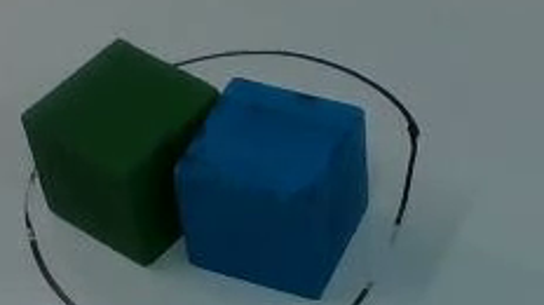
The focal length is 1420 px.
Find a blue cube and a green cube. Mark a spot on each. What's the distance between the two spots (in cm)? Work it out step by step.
Blue cube: pixel (270, 181), depth ≈ 45.3 cm
Green cube: pixel (109, 134), depth ≈ 47.7 cm
Offset in the image plane ≈ 5.8 cm
Depth offset = 47.7 − 45.3 = 2.4 cm
Total distance = √(offset in the image plane² + depth offset²) = √(5.8² + 2.4²) = 6.3 cm
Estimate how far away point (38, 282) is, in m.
0.50
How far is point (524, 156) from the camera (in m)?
0.54
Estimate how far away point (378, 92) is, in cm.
56.3
